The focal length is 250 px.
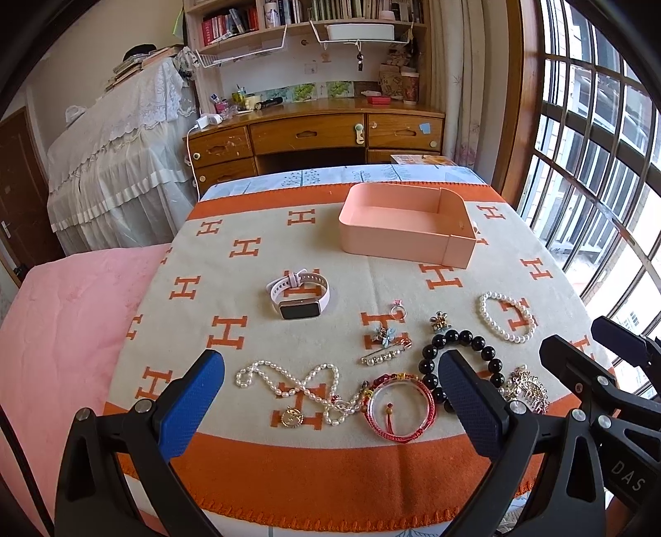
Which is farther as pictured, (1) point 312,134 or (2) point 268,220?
(1) point 312,134

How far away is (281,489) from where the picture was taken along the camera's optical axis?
154 mm

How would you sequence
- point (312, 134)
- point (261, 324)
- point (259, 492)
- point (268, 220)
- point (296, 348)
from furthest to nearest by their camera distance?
point (312, 134)
point (268, 220)
point (261, 324)
point (296, 348)
point (259, 492)

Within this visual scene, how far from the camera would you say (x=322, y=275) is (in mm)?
318

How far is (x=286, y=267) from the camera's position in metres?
0.332

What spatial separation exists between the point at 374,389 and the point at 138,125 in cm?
148.4

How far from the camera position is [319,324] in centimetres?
26.8

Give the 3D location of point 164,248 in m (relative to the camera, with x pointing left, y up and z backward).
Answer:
(0.484, 0.094, -0.631)

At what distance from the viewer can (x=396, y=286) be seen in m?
0.295

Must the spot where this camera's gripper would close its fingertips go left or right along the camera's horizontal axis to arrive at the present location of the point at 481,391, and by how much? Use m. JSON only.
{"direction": "right", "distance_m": 0.054}

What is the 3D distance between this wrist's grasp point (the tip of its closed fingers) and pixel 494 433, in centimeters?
9.2

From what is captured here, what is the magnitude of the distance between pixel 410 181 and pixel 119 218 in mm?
1527

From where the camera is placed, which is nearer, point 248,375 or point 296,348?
point 248,375

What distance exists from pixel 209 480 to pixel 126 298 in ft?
1.828

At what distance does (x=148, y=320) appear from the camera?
0.287 meters

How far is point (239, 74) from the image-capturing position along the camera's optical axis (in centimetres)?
107.9

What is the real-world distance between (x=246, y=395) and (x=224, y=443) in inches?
2.15

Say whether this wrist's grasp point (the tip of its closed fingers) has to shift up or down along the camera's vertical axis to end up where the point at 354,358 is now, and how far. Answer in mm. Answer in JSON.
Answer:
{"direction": "down", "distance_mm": 41}

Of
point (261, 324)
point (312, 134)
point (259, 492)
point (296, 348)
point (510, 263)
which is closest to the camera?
point (259, 492)

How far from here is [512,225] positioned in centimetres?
36.3

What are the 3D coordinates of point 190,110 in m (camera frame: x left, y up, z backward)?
(0.745, 0.916, -0.987)

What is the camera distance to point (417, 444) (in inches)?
6.80

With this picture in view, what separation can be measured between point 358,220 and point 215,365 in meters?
0.333

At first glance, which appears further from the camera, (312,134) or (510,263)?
(312,134)

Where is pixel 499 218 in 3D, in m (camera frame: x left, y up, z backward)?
(-0.311, 0.112, -0.378)

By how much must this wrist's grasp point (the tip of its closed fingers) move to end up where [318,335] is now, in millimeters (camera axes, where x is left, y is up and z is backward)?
(11, -22, -129)

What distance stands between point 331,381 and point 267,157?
1.122m
